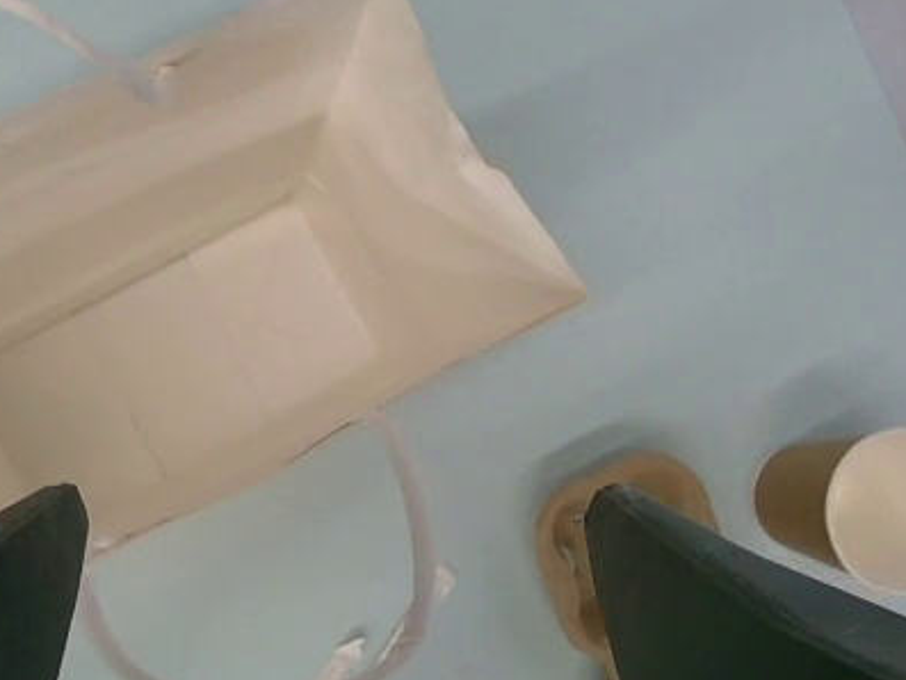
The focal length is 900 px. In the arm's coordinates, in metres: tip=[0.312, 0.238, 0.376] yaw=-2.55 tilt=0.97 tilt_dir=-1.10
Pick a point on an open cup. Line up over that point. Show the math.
Open cup: at (868, 510)
Spot straight below the gripper: (239, 478)
Offset right in the picture: about 0.331 m
Offset up in the picture: about -0.020 m
Picture right, in the arm's axes = (cos(yaw), sin(yaw)) = (cos(-2.55), sin(-2.55)) = (-0.830, -0.558)
Picture up, in the arm's axes = (-sin(yaw), cos(yaw)) = (0.558, -0.830)
Move = offset right * picture right + offset up * picture up = 0.331 * (-0.830, -0.558) + (-0.020) * (0.558, -0.830) = (-0.286, -0.168) m
Goal = tip + move = (0.312, 0.238) + (-0.286, -0.168) = (0.026, 0.070) m
Length of the move = sqrt((-0.286)^2 + (-0.168)^2) = 0.332 m
Already lined up (within 0.02 m)? 0.332 >= 0.02, so no
